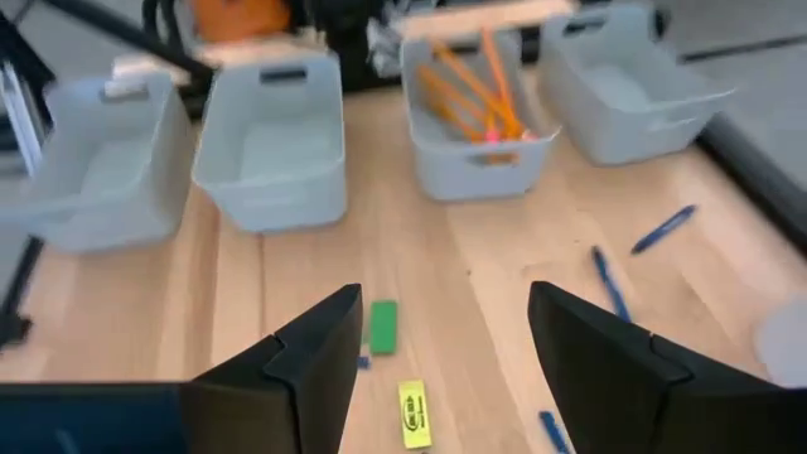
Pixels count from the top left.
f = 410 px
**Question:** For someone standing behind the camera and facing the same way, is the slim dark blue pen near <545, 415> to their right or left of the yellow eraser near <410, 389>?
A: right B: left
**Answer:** A

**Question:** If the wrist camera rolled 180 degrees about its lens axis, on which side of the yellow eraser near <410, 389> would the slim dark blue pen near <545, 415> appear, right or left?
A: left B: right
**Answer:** A

